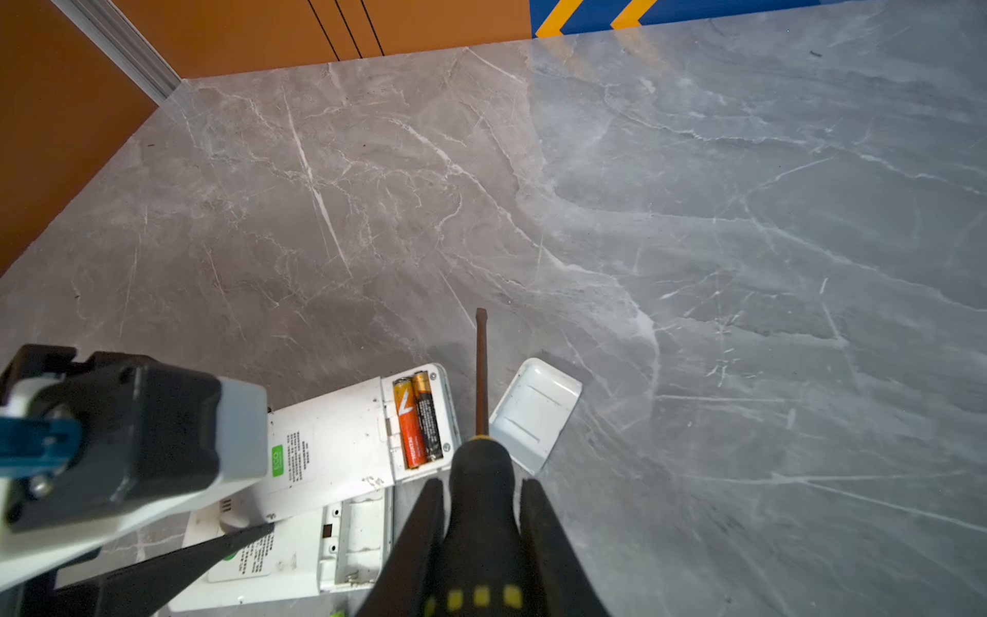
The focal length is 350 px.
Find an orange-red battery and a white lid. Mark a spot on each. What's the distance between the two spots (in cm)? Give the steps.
Orange-red battery: at (413, 442), depth ≈ 18.6 cm
White lid: at (532, 412), depth ≈ 21.0 cm
Offset in the image plane ≈ 6.8 cm
Depth offset = 21.0 − 18.6 = 2.4 cm
Distance = √(offset in the image plane² + depth offset²) = √(6.8² + 2.4²) = 7.2 cm
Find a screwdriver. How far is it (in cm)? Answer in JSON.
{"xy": [481, 575], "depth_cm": 6.2}
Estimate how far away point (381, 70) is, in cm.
44.9
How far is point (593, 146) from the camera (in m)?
0.304
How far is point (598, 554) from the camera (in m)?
0.174
